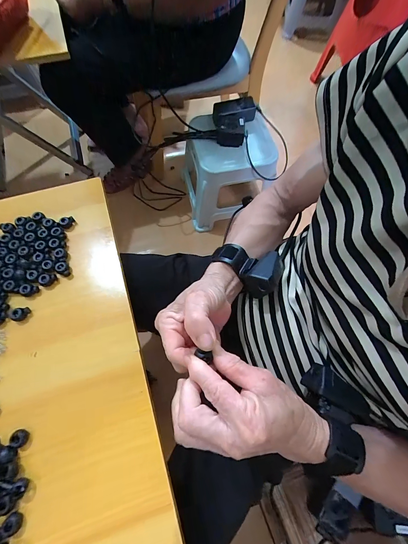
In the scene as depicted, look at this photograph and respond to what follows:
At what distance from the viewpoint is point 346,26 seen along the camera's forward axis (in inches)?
40.53

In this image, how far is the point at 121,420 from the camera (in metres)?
0.293

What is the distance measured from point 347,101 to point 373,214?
0.366 feet

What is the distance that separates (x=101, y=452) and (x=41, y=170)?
3.754 feet

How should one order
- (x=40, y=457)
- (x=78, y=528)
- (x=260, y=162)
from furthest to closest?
(x=260, y=162) > (x=40, y=457) > (x=78, y=528)

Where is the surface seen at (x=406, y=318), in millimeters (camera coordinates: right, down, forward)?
(159, 36, 199)

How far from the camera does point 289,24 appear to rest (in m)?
1.383

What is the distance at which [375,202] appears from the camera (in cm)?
20.2

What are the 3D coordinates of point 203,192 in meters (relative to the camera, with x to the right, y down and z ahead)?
(-0.003, -0.257, 0.814)

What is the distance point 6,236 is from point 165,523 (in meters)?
0.414

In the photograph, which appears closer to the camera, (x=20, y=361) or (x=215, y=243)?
(x=20, y=361)

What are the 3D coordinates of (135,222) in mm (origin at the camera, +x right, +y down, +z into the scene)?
(-266, -193, 977)

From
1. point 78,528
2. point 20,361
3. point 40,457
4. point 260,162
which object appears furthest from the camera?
point 260,162

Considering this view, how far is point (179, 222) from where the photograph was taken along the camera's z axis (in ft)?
3.240

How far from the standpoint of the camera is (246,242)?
353mm

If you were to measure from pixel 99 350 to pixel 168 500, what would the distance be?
0.181 metres

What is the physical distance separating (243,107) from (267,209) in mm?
607

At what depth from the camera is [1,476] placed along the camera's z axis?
263 mm

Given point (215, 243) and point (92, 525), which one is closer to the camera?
point (92, 525)

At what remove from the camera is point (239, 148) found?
30.06 inches

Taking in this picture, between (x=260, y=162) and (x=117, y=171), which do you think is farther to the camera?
(x=117, y=171)

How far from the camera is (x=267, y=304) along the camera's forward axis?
32.7 cm

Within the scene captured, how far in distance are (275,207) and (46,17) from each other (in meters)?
0.818
